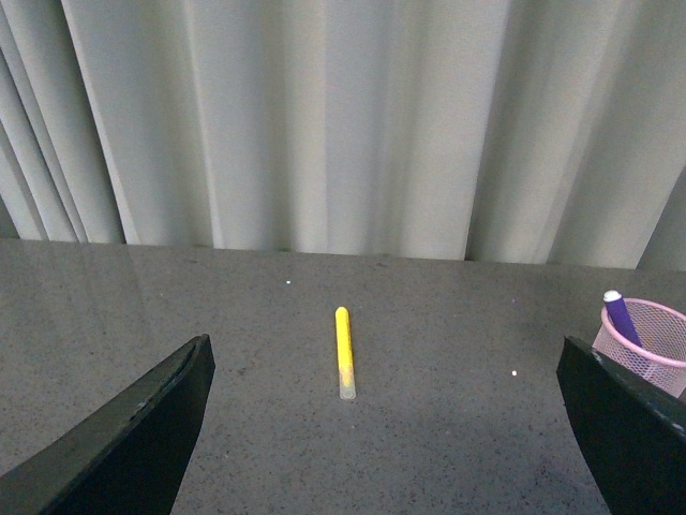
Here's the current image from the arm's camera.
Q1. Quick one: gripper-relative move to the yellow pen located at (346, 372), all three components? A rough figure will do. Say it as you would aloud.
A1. left four millimetres; down two hundred fifty-two millimetres; forward two hundred fifty-two millimetres

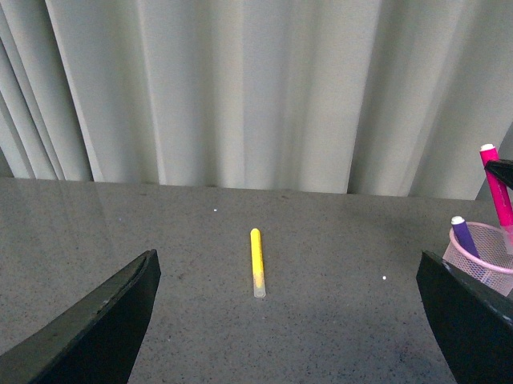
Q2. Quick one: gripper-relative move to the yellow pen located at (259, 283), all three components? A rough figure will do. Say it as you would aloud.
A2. left four millimetres; down two hundred fifty-two millimetres; forward two hundred forty-two millimetres

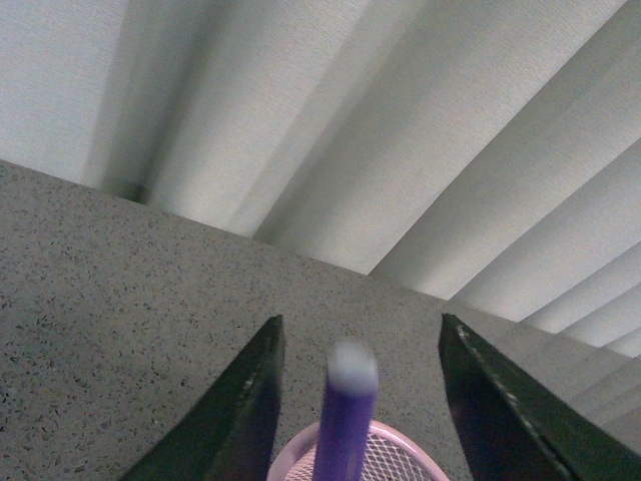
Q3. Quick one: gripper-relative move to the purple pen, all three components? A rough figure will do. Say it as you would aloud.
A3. left three millimetres; down ten millimetres; back thirteen millimetres

